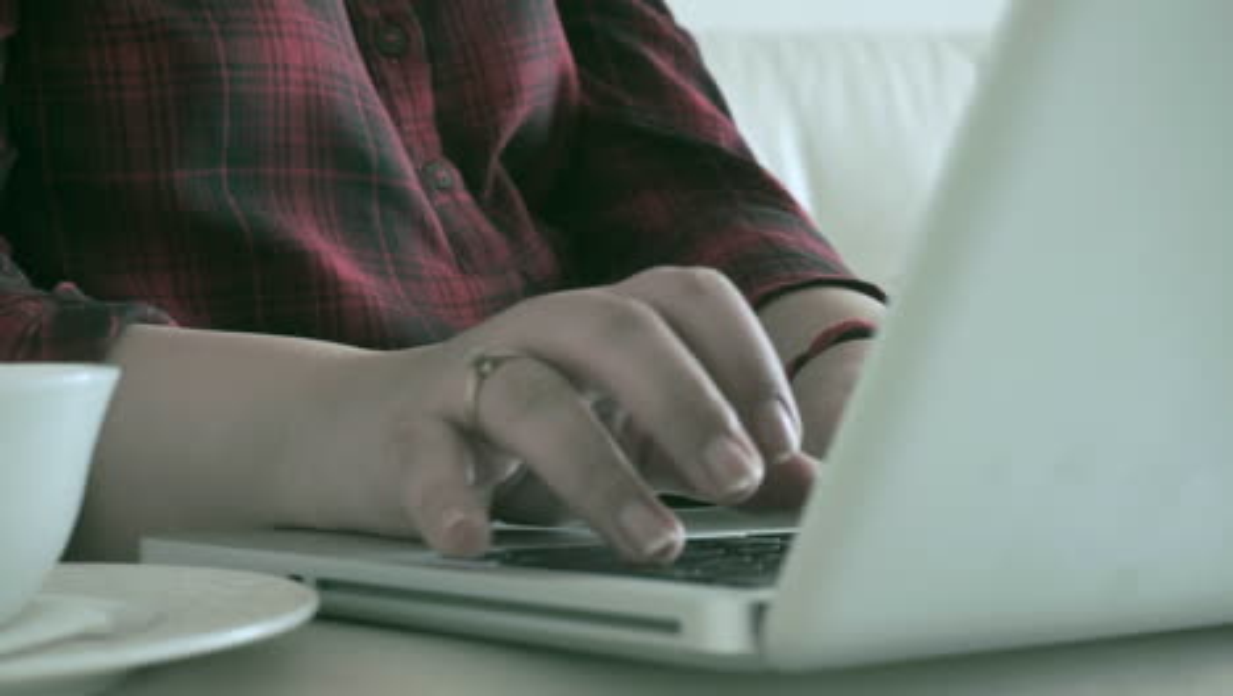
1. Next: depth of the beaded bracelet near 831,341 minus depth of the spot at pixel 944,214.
54.8 cm
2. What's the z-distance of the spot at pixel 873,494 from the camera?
56.4 cm
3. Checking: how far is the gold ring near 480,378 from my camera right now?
74.6 cm
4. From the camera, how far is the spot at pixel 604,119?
137.7 cm
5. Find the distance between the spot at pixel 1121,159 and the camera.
56.1 cm
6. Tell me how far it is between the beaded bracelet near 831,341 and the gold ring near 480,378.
37.7 cm
